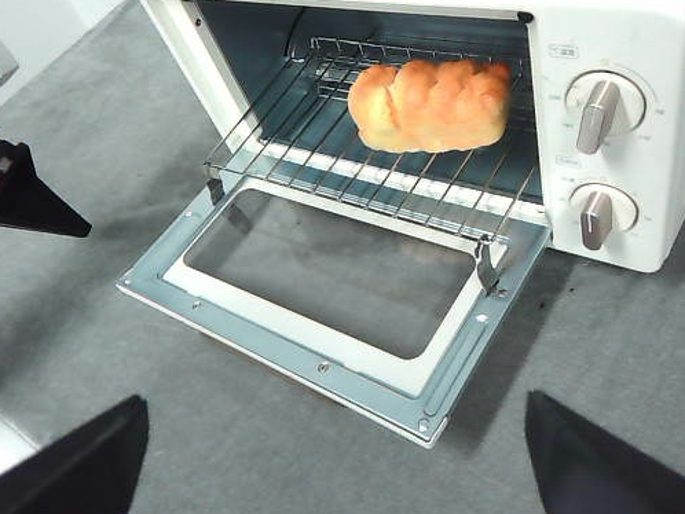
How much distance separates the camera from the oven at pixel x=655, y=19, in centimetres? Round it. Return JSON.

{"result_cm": 25}

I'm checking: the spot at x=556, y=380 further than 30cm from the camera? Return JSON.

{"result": true}

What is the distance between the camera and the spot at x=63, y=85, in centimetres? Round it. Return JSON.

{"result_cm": 83}

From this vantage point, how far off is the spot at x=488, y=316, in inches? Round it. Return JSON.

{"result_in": 15}

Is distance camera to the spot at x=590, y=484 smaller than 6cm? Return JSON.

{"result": false}

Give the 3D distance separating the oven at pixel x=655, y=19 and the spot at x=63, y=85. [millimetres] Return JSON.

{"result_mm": 773}

